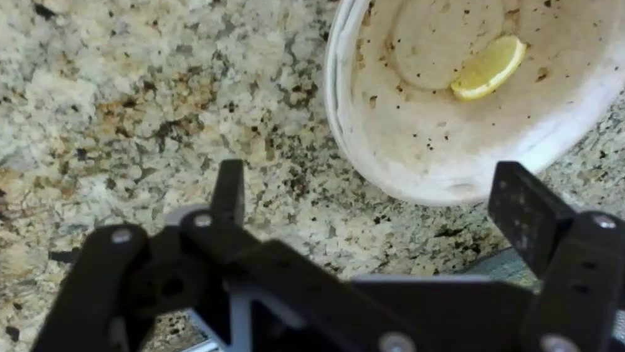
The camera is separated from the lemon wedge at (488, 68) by 13 in.
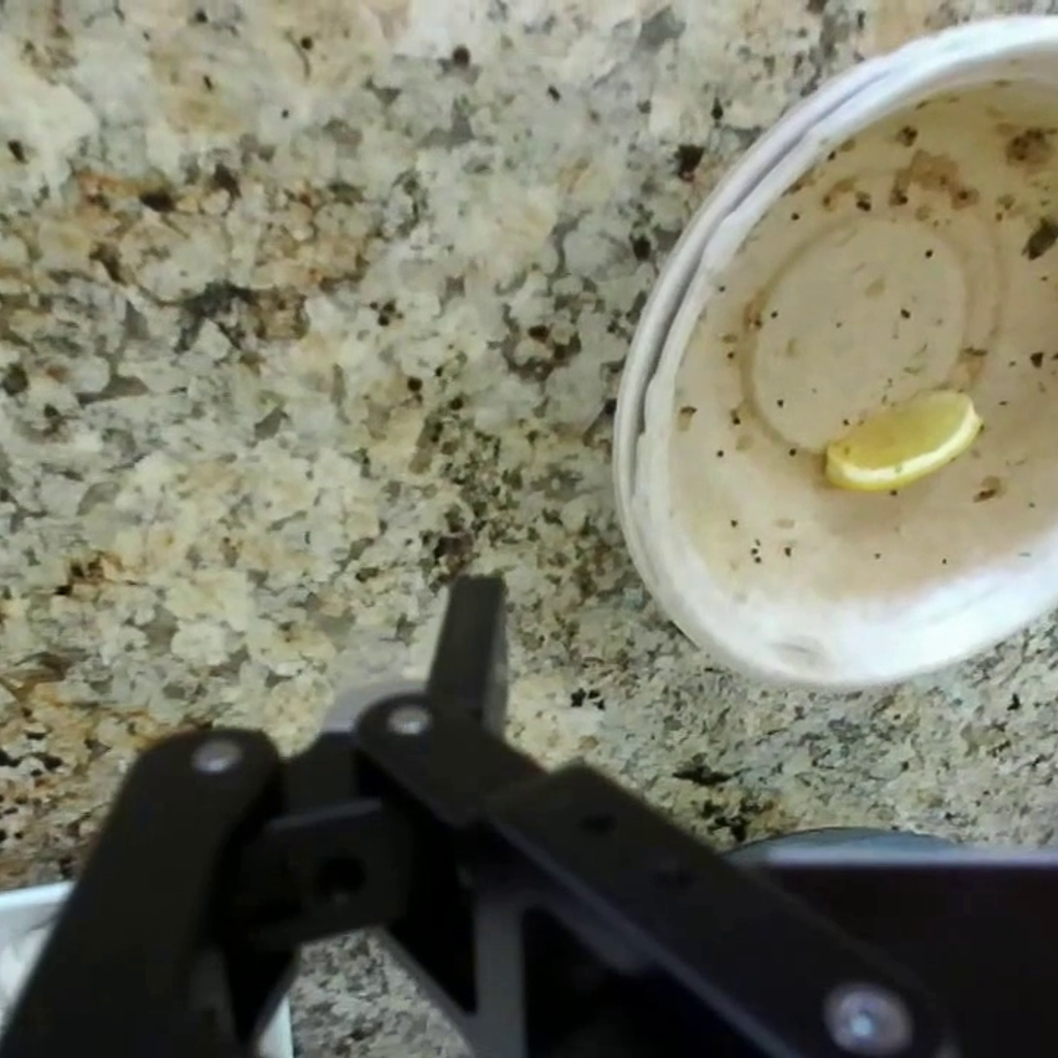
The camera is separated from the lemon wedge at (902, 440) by 15 in.
